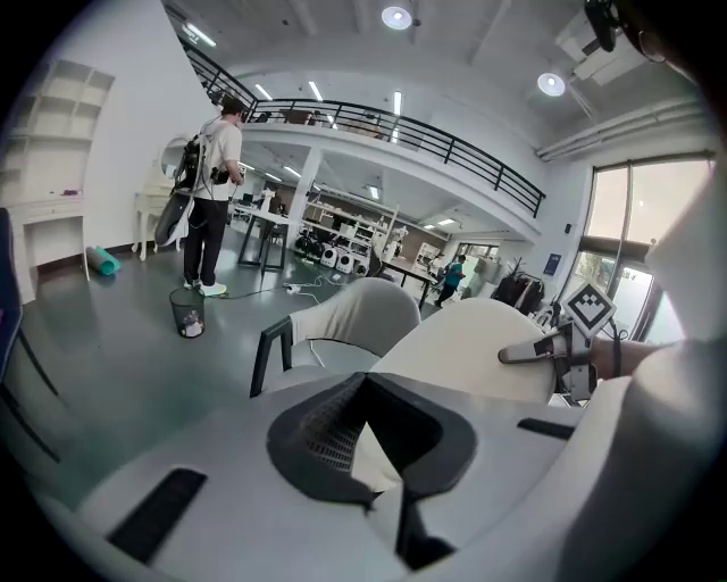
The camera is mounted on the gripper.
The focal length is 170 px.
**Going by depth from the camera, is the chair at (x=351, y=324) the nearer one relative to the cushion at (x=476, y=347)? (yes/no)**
no

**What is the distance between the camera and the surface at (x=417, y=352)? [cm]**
29.6

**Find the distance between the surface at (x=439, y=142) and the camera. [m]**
2.813

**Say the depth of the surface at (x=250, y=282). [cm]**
176.9

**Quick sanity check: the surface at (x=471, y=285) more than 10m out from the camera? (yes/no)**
no

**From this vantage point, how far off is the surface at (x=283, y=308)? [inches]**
62.2

